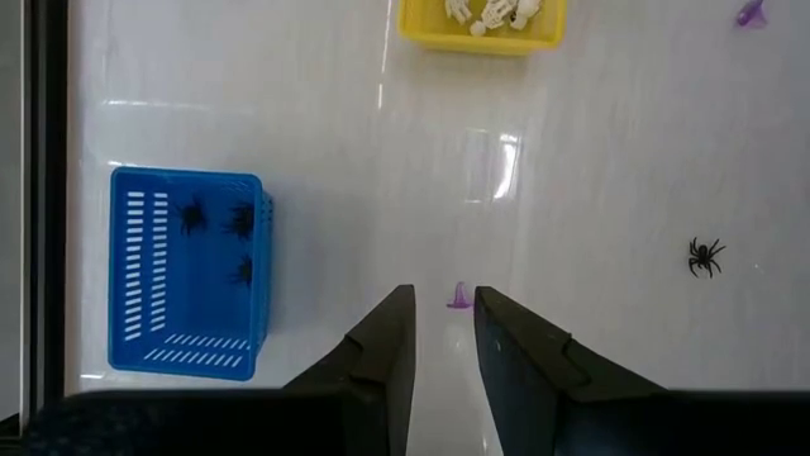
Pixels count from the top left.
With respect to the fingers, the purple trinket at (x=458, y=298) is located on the right.
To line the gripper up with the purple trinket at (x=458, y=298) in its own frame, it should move 0.031 metres to the right and 0.115 metres down.
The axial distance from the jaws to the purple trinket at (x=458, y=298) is 0.210 metres.
